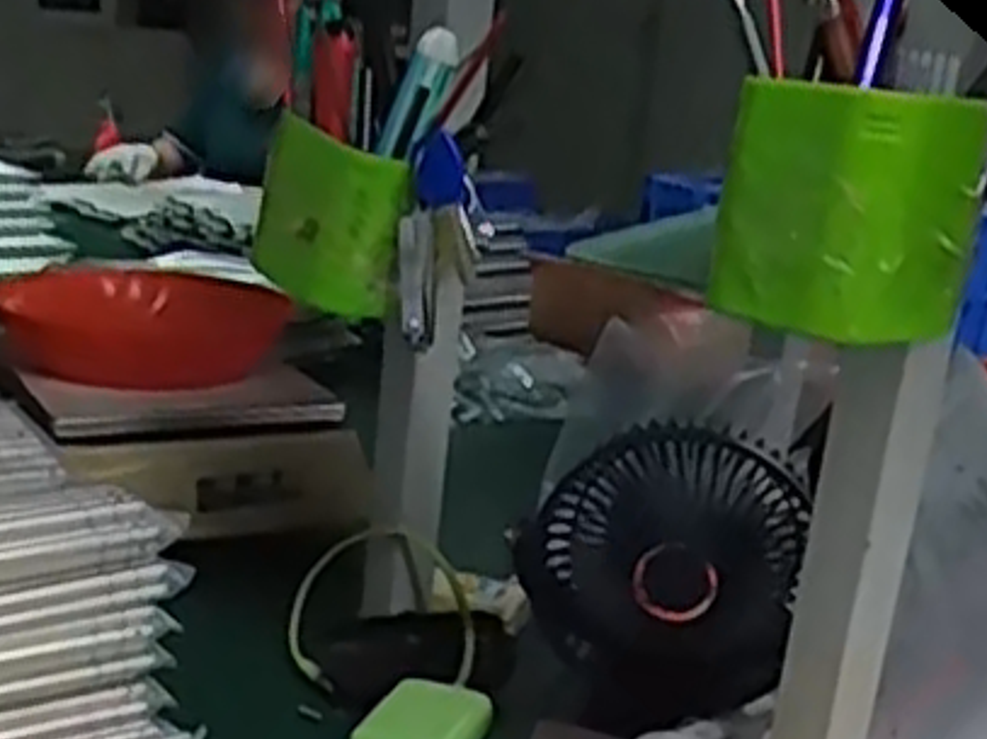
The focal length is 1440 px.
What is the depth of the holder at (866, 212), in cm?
51.4
